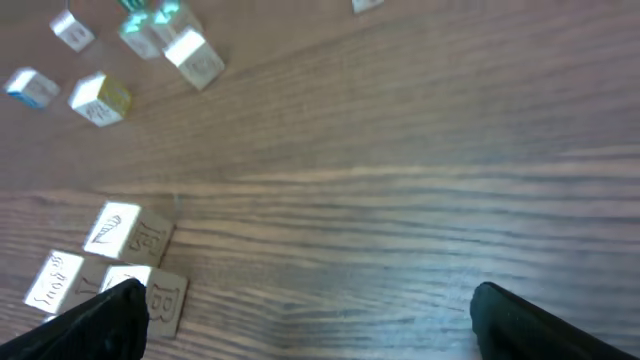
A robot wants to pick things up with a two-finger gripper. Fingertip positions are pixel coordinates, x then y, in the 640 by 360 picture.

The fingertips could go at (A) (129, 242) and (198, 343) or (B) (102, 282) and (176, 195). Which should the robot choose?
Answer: B

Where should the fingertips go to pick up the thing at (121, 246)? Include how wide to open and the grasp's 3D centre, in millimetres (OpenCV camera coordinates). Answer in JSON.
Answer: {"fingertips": [[116, 288], [184, 213]], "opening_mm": 58, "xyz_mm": [-101, 44, 197]}

